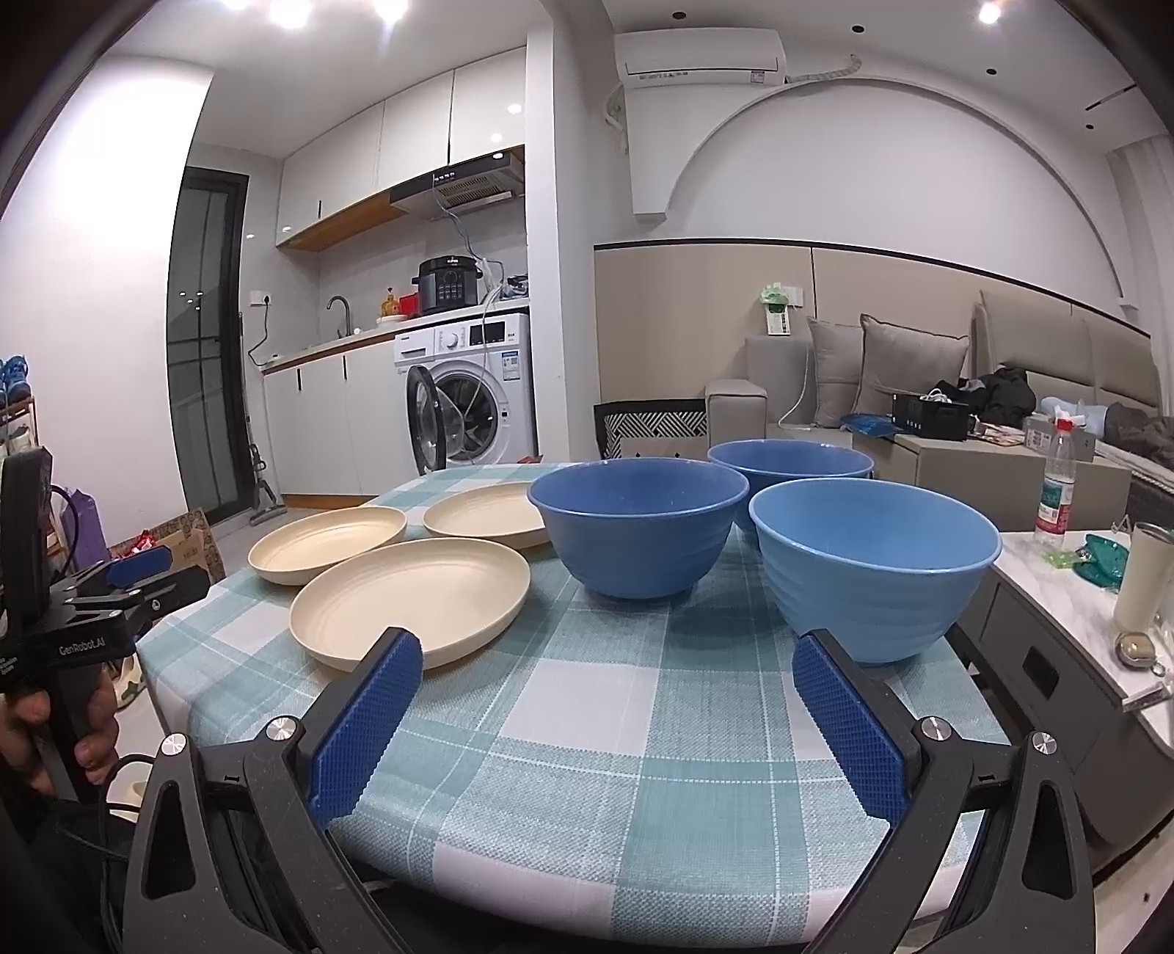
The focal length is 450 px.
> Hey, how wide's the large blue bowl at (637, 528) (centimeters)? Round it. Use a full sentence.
A grasp on the large blue bowl at (637, 528) requires a jaw opening of about 12 centimeters.
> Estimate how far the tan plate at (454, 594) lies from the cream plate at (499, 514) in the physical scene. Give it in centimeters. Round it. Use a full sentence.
The actual distance between the cream plate at (499, 514) and the tan plate at (454, 594) is close to 21 centimeters.
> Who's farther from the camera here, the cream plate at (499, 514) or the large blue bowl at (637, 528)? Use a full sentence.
Of the cream plate at (499, 514) and the large blue bowl at (637, 528), the more distant from the viewpoint is the cream plate.
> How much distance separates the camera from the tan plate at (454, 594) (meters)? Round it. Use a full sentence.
Looking through the camera, the tan plate at (454, 594) is about 0.35 meters away.
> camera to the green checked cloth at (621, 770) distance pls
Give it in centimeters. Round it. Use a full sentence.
The camera is separated from the green checked cloth at (621, 770) by 18 centimeters.
